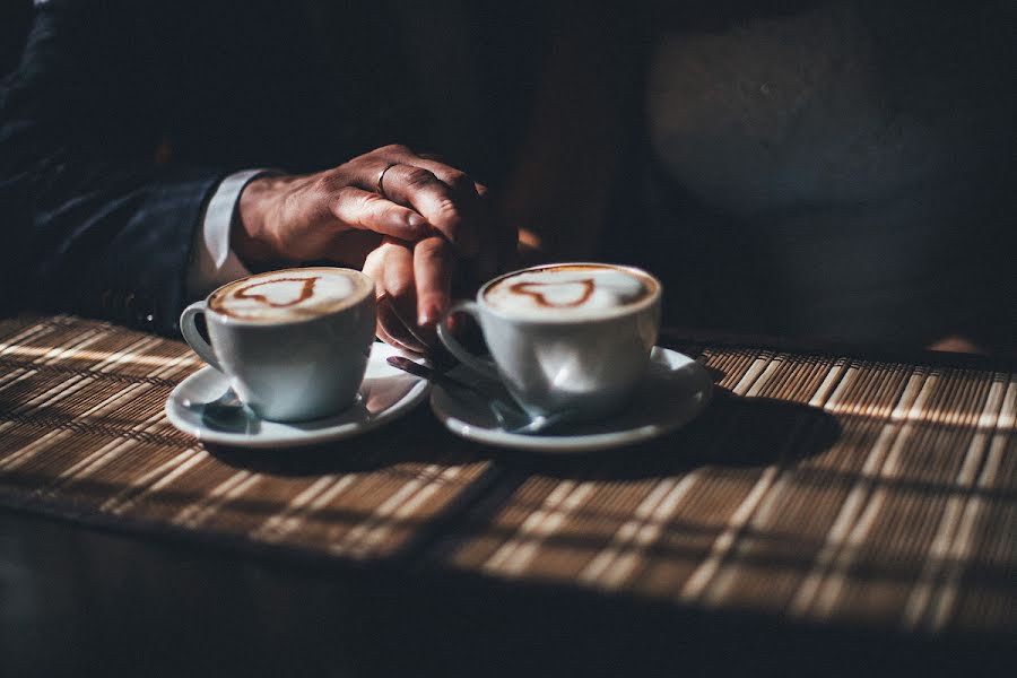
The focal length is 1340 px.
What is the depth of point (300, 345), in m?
0.69
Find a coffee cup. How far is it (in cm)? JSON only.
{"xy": [565, 335], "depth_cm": 65.0}
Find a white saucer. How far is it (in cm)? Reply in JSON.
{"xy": [627, 427], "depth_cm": 67.8}
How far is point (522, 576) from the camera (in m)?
0.59
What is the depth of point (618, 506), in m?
0.63
